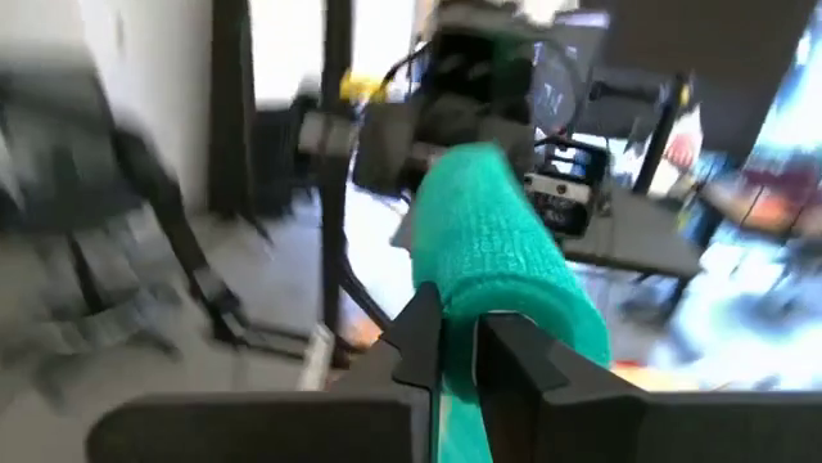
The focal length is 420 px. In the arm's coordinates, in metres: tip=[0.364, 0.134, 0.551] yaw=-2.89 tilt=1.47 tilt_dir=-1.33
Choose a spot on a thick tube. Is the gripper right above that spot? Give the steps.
Thick tube: at (495, 238)
Going straight down, the gripper lands at: (458, 302)
Offset right in the image ≈ 0.007 m
Offset up in the image ≈ 0.001 m
Image right, in the arm's axes = (cos(yaw), sin(yaw)) = (cos(-2.89), sin(-2.89)) = (-0.969, -0.249)
Image up, in the arm's axes = (-sin(yaw), cos(yaw)) = (0.249, -0.969)
Move = offset right × image right + offset up × image up = 0.007 × (-0.969, -0.249) + 0.001 × (0.249, -0.969) = (-0.007, -0.003) m
Goal = tip + move = (0.364, 0.134) + (-0.007, -0.003) = (0.357, 0.131) m
Length of the move = √((-0.007)² + (-0.003)²) = 0.008 m
Lined up (within 0.02 m)? 0.008 < 0.02, so yes
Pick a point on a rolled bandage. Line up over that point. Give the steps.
Rolled bandage: at (452, 300)
Going straight down, the gripper lands at: (458, 302)
Offset right in the image ≈ -0.005 m
Offset up in the image ≈ -0.014 m
Image right, in the arm's axes = (cos(yaw), sin(yaw)) = (cos(-2.89), sin(-2.89)) = (-0.969, -0.249)
Image up, in the arm's axes = (-sin(yaw), cos(yaw)) = (0.249, -0.969)
Move = offset right × image right + offset up × image up = -0.005 × (-0.969, -0.249) + (-0.014) × (0.249, -0.969) = (0.001, 0.015) m
Goal = tip + move = (0.364, 0.134) + (0.001, 0.015) = (0.365, 0.149) m
Length of the move = √(0.001² + 0.015²) = 0.015 m
Lined up before the move (within 0.02 m)? 0.015 < 0.02, so yes
